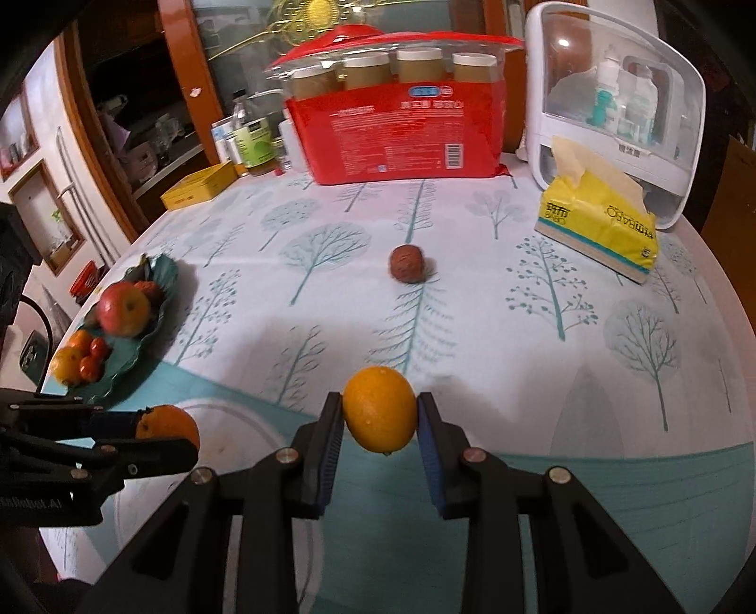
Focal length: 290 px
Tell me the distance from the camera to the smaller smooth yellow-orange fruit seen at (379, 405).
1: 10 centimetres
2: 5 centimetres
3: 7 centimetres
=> 1: 10 centimetres
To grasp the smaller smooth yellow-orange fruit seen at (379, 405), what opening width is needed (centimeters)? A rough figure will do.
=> 3 centimetres.
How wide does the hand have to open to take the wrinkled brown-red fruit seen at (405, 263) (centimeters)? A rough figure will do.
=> 3 centimetres.
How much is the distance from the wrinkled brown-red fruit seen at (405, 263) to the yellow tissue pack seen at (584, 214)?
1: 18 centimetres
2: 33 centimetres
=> 1: 18 centimetres
